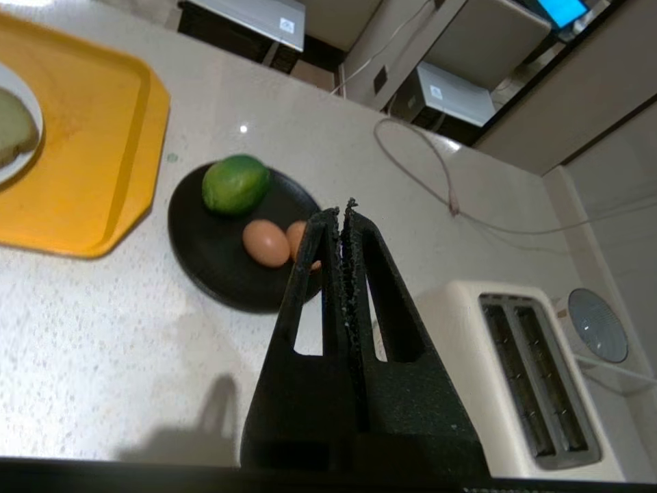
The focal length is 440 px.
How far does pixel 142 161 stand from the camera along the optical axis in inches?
18.23

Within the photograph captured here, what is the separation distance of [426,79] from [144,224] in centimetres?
196.4

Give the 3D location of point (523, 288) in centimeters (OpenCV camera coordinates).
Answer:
(19.2, 4.2, 45.3)

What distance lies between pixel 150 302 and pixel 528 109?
100.1 centimetres

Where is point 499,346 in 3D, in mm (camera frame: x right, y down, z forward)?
(147, 87, 393)

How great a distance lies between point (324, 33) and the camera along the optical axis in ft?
6.83

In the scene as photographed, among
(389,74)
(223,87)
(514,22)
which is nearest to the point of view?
(223,87)

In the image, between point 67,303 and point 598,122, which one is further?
point 598,122

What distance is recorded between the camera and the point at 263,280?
0.49m

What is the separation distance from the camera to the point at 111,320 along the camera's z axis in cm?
39.7

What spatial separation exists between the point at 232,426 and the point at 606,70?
0.97m

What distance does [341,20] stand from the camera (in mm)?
2035

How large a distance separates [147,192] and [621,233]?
786 mm

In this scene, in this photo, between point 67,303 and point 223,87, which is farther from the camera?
point 223,87

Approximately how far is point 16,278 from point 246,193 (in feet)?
0.76

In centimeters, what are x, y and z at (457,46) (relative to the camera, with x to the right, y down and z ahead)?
(61.6, -96.0, 217.1)

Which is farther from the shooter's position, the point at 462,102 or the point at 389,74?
the point at 462,102

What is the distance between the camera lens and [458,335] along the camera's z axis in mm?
402

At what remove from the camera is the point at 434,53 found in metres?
2.17

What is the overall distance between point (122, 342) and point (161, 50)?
1.374ft

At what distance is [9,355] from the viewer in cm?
34.5

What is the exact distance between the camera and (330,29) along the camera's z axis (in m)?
2.07

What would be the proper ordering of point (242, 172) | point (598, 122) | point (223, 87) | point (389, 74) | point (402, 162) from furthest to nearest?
point (389, 74), point (598, 122), point (402, 162), point (223, 87), point (242, 172)
